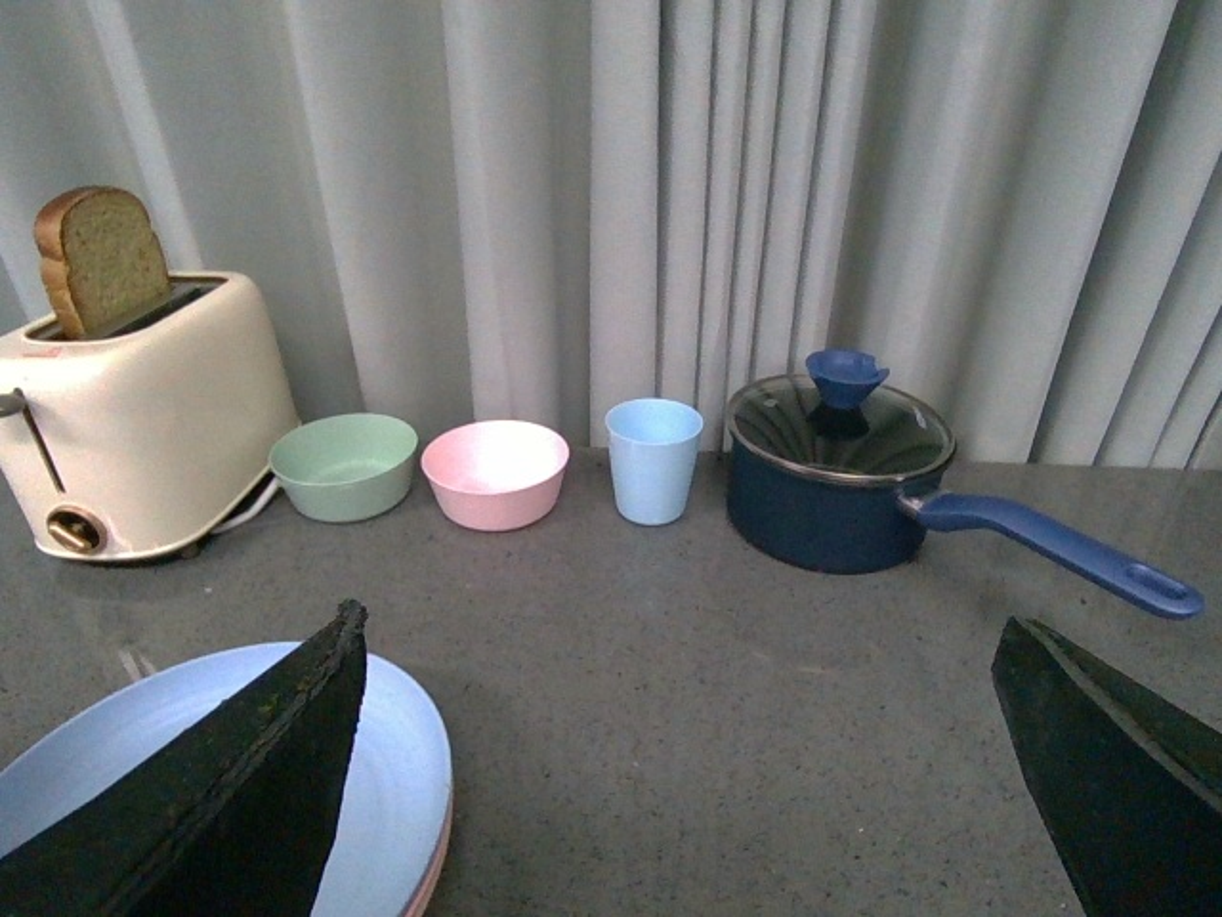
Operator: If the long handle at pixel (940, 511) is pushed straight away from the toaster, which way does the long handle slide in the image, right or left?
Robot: Right
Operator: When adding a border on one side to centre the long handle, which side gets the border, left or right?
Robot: Right
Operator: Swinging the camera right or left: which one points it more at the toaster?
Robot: Left
